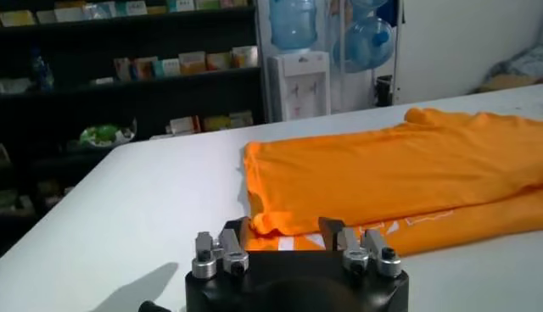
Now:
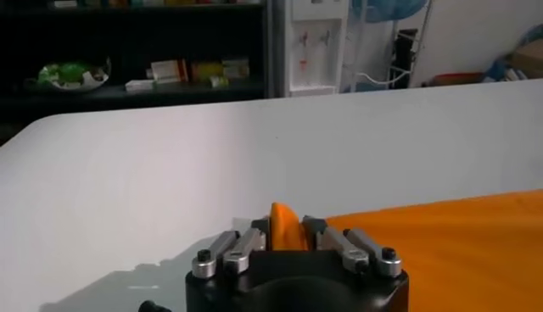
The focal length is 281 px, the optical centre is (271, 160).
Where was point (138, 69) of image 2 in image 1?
[159, 127]
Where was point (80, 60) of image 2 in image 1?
[111, 123]
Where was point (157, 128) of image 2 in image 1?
[194, 145]
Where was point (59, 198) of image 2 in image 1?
[145, 178]
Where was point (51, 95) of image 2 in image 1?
[88, 153]
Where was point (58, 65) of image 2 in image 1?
[96, 127]
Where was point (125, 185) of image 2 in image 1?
[181, 170]
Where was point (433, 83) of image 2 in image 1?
hidden
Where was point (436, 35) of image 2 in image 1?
[410, 78]
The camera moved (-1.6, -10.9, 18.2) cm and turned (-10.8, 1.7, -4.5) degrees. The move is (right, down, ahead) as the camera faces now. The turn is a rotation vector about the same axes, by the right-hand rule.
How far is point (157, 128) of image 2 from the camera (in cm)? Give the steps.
Match in image 1: (194, 145)
Lens distortion: small
Corrected for the turn = (194, 145) rotated by (10.8, -1.7, 4.5) degrees = (186, 84)
Shift in y = 84 − 128 = -44 px
Pixels from centre = 84 − 160 = -76 px
Depth = (focal length × move down − pixels from centre × move ahead) / shift = (281 × (-10.9) − (-76) × 18.2) / (-44) = (-3062.9 − (-1383.2)) / (-44) = -1679.7 / (-44) = 38.2 cm
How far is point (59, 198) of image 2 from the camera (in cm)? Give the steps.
Match in image 1: (145, 178)
Lens distortion: small
Corrected for the turn = (145, 178) rotated by (10.8, -1.7, 4.5) degrees = (135, 114)
Shift in y = 114 − 198 = -84 px
Pixels from centre = 114 − 160 = -46 px
Depth = (focal length × move down − pixels from centre × move ahead) / shift = (281 × (-10.9) − (-46) × 18.2) / (-84) = (-3062.9 − (-837.2)) / (-84) = -2225.7 / (-84) = 26.5 cm
